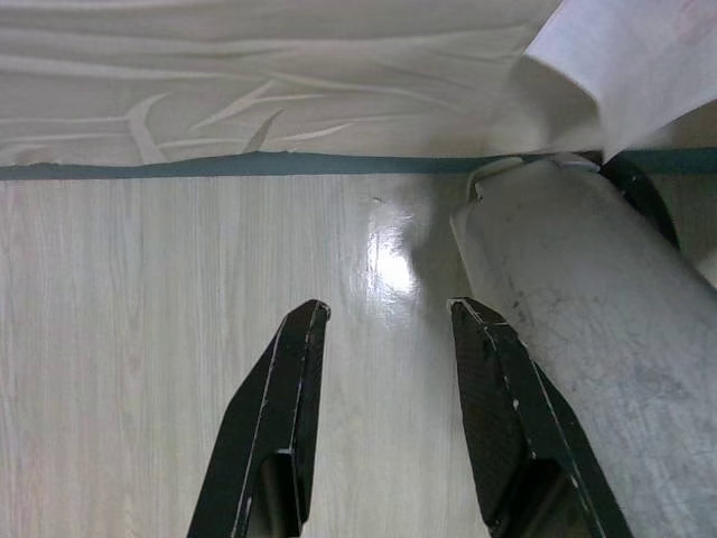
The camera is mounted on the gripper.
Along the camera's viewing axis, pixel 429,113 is 25.2cm out.
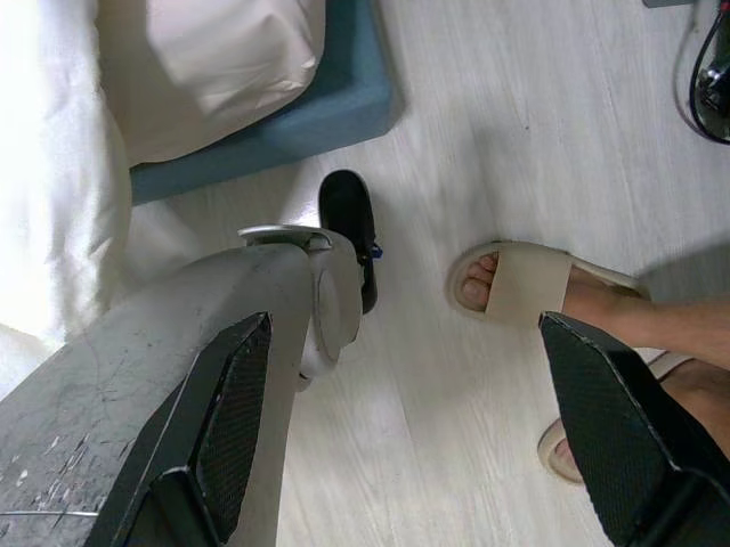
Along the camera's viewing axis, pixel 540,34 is 63.3cm out.
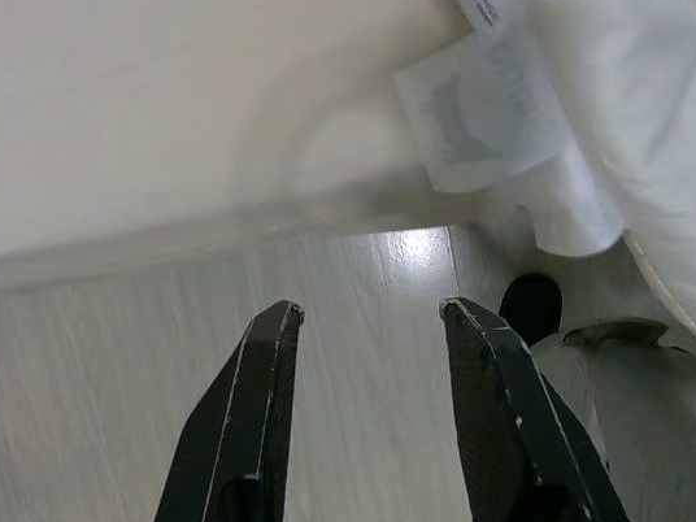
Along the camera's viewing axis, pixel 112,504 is 86.2cm out.
